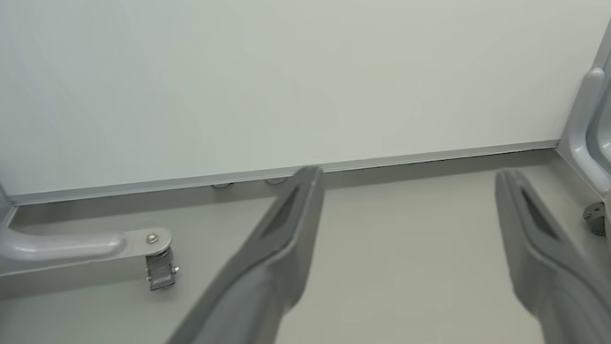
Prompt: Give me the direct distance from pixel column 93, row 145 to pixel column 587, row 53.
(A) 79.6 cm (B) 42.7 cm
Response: A

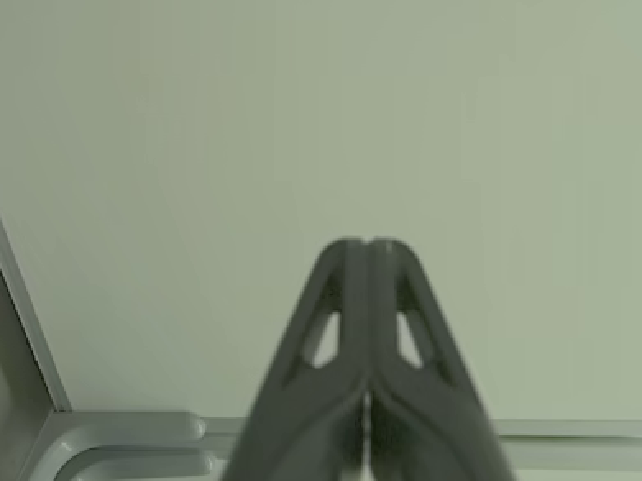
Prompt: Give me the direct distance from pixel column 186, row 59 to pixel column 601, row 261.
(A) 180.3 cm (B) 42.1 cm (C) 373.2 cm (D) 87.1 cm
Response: B

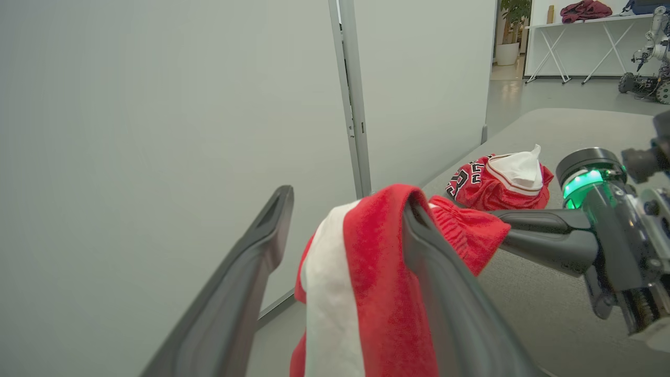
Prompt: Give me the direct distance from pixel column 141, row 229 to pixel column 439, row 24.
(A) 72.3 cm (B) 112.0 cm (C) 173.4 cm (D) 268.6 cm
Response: B

